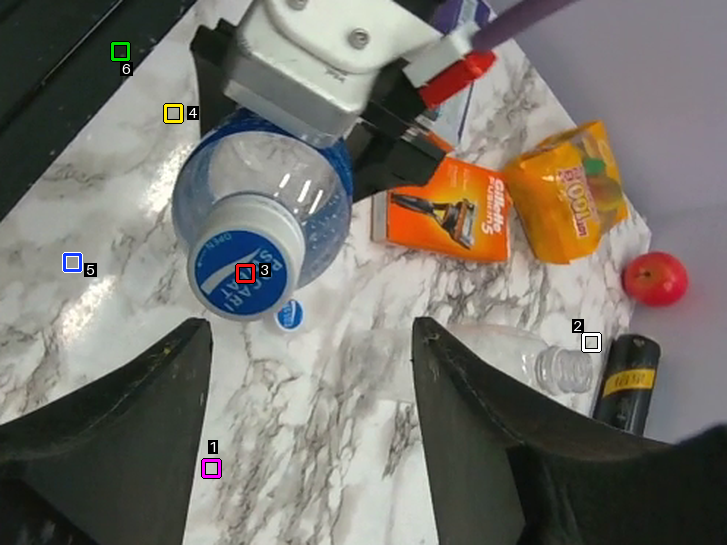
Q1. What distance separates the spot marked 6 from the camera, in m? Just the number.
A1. 0.409

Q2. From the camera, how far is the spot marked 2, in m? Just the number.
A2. 0.778

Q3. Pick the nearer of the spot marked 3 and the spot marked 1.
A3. spot marked 3

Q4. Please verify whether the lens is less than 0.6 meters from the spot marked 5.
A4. yes

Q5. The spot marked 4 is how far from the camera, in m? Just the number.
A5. 0.429

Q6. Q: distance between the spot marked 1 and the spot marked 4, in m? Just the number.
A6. 0.270

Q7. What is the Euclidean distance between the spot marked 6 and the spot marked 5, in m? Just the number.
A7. 0.161

